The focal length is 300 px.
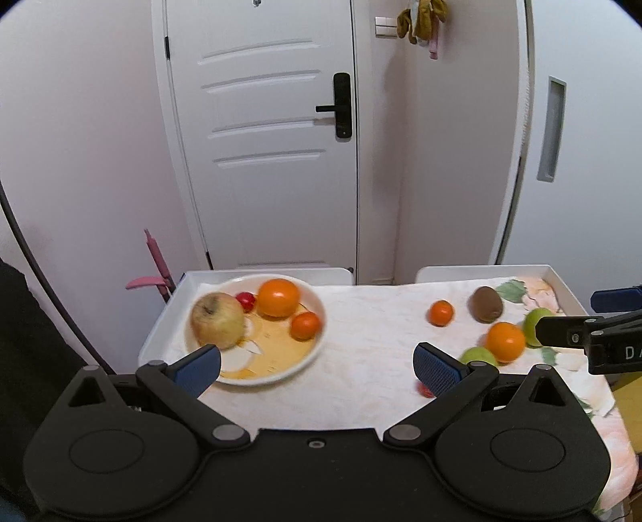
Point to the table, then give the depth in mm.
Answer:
[360, 381], 333 mm

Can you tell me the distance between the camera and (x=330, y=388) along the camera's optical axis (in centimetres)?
32.8

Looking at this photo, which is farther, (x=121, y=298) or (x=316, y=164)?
(x=316, y=164)

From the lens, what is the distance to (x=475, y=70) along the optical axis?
431mm

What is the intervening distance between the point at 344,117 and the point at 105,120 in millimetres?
879

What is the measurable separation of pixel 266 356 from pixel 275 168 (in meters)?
1.015

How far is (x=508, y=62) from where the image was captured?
318mm

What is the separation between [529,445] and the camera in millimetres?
46

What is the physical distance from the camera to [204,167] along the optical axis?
1.193m

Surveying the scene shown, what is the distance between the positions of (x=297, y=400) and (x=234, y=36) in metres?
1.250

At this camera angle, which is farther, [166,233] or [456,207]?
[166,233]

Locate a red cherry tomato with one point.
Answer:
[246, 301]

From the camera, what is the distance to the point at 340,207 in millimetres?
1304

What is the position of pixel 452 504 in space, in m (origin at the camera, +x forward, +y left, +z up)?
(0.038, -0.024, -0.040)

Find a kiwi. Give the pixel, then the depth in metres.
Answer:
[486, 303], 0.382 metres

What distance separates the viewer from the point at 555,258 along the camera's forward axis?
51.1 cm

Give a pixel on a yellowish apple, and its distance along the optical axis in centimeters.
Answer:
[216, 320], 34.0 centimeters

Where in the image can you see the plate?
(256,370)

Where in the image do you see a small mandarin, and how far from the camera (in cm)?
[306,325], 36.6 cm

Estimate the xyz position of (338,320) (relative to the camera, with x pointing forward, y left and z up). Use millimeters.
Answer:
(417, -29, -58)

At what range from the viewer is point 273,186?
1.249m

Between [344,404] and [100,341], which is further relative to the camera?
[100,341]

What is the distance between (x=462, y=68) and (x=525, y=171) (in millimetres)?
286
